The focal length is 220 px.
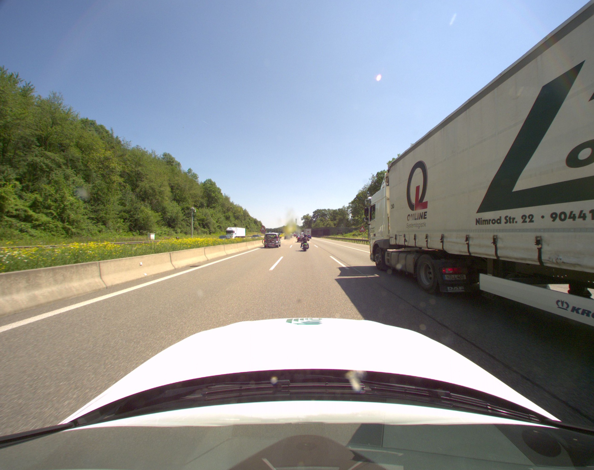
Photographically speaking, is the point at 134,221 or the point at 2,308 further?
the point at 134,221

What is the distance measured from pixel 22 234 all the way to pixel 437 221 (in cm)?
4292

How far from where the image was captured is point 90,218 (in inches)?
1473

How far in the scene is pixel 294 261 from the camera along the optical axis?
12.7m

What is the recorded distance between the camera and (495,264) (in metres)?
4.64

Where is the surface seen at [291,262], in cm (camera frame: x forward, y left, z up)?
(1242, 54, -159)

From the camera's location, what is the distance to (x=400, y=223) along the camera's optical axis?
7.13 metres

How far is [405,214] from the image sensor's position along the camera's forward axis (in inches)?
268

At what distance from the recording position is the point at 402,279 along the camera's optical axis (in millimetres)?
7564

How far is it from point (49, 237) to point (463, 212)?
4216cm

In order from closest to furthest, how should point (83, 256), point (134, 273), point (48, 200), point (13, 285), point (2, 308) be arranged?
point (2, 308), point (13, 285), point (83, 256), point (134, 273), point (48, 200)

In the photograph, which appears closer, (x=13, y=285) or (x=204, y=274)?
(x=13, y=285)

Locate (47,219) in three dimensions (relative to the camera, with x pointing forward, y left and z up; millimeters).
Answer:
(28664, 32756, 1779)

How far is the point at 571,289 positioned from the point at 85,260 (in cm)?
1135

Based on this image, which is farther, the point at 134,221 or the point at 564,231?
the point at 134,221

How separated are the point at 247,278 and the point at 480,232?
678 cm

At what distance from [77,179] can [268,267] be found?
4704cm

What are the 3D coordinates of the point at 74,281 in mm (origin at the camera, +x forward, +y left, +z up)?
(5821, 5935, -1224)

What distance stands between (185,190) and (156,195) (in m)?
19.7

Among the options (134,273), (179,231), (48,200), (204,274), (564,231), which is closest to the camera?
(564,231)

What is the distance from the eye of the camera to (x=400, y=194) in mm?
7154

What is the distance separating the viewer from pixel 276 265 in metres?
11.3

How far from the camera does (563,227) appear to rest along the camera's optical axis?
2.68 meters
